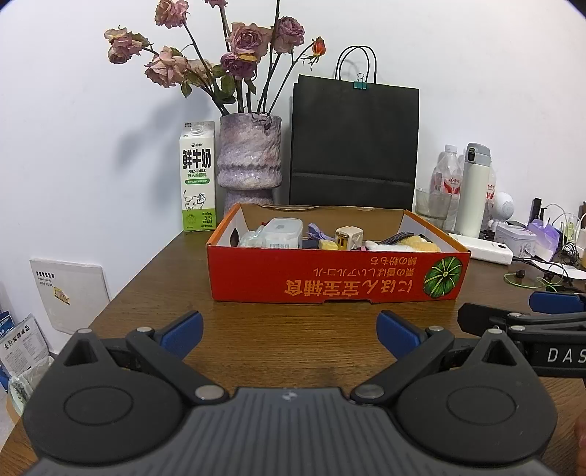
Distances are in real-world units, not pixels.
Tell me the distance between the spot at (272, 39) and the spot at (100, 62). 555 mm
How far off is the spot at (373, 212) from the spot at (421, 284)? 230 mm
Range to the spot at (100, 62)? 505 mm
how far away is the spot at (337, 300) from the spot at (419, 54) 646 mm
What depth would a depth sensor at the camera report for the spot at (337, 300)? 319 mm
What's the distance to the spot at (427, 139) from the camera position? 596 mm
When you look at this photo, can you tell me which of the two, the spot at (419, 54) or the spot at (421, 284), is positioned farther away from the camera that took it? the spot at (419, 54)
